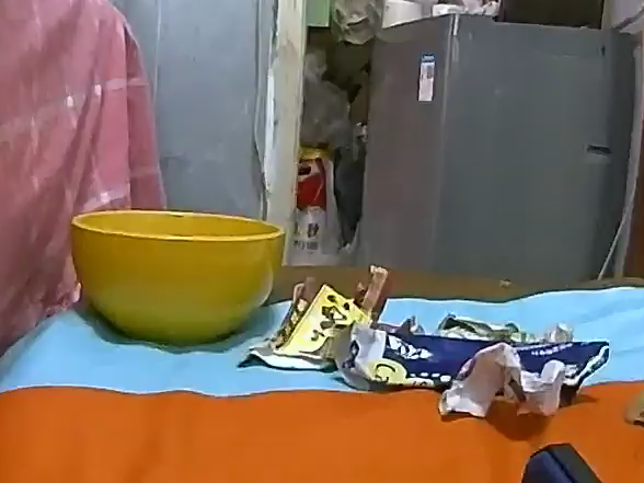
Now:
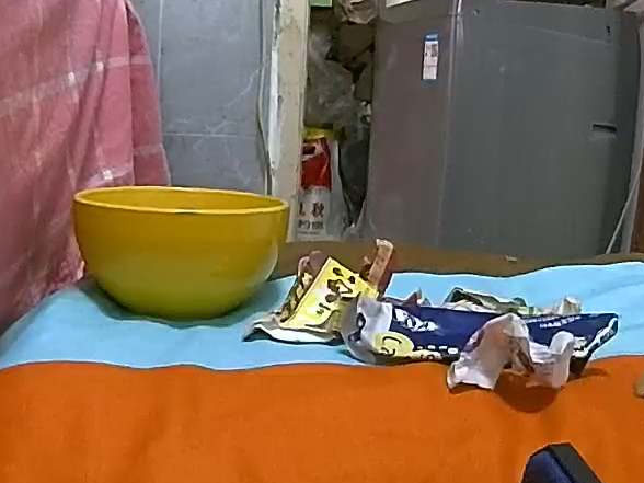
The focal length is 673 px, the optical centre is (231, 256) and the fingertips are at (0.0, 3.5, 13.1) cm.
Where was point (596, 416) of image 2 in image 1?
[584, 443]
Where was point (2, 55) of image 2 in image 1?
[2, 81]
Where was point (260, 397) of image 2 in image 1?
[254, 423]
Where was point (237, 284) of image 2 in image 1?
[232, 309]
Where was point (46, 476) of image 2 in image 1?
out of view
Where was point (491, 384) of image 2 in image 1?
[482, 412]
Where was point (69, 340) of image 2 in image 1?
[66, 364]
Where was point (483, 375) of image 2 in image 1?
[475, 403]
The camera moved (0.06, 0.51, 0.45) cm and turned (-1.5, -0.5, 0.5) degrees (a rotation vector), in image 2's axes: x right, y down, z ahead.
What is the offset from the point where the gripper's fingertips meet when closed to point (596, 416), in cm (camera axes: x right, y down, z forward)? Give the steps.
Match in image 1: (584, 443)
Lens distortion: too large to triangulate
Depth ≈ 25.4 cm
Right of the camera ≈ 15.8 cm
Down from the camera ≈ 6.9 cm
Offset = (right, down, depth) − fingertips = (15.8, 6.9, 25.4) − (0.0, 3.5, 13.1) = (15.8, 3.4, 12.3) cm
Between the fingers? no
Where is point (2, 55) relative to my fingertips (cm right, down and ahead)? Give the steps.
Match in image 1: (2, 81)
Lens distortion: too large to triangulate
Depth ≈ 32.4 cm
Right of the camera ≈ -11.9 cm
Down from the camera ≈ -10.4 cm
Offset = (right, down, depth) − fingertips = (-11.9, -10.4, 32.4) − (0.0, 3.5, 13.1) = (-11.9, -13.9, 19.3) cm
Between the fingers? no
